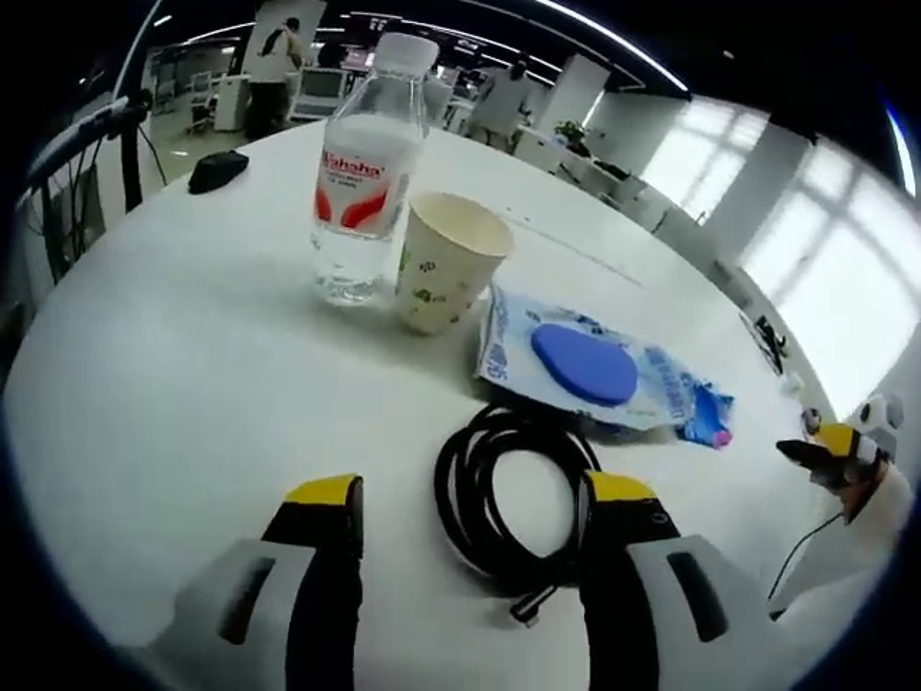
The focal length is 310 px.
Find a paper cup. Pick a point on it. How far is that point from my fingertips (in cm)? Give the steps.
Where the fingertips would meet: at (465, 461), depth ≈ 12.4 cm
Paper cup: at (446, 264), depth ≈ 16.2 cm
Forward = object depth - fingertip depth = 16.2 - 12.4 = 3.8 cm
Right of the fingertips ≈ -1.1 cm
Down from the fingertips ≈ -9.4 cm
Straight-line distance = √(forward² + right² + down²) = √(3.8² + (-1.1)² + (-9.4)²) = 10.2 cm
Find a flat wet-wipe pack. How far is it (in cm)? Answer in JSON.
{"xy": [583, 367], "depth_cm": 23.3}
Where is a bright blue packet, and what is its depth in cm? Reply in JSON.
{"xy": [698, 415], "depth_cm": 27.9}
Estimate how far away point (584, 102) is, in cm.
414.8
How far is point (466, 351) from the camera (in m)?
0.217
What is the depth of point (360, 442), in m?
0.147
